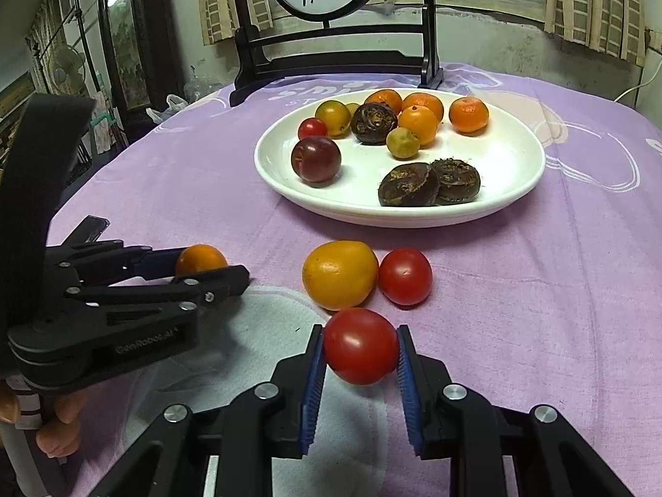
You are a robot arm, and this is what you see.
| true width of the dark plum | 1.5 in. |
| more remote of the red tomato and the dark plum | The dark plum. |
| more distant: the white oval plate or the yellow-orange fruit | The white oval plate. |
